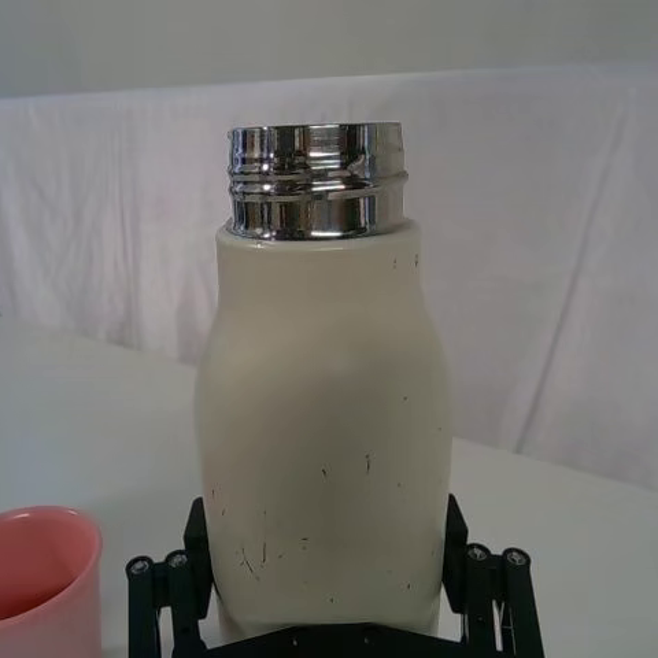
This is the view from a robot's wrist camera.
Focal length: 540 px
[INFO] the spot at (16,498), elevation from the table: 0.0 centimetres
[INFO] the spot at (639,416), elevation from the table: 3.6 centimetres
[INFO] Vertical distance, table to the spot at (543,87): 29.0 centimetres
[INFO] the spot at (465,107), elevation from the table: 27.7 centimetres
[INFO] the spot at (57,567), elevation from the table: 5.5 centimetres
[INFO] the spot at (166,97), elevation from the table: 30.1 centimetres
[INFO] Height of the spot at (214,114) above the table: 27.9 centimetres
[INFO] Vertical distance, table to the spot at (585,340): 9.3 centimetres
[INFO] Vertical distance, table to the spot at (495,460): 0.0 centimetres
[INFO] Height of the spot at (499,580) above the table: 13.8 centimetres
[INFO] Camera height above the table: 23.5 centimetres
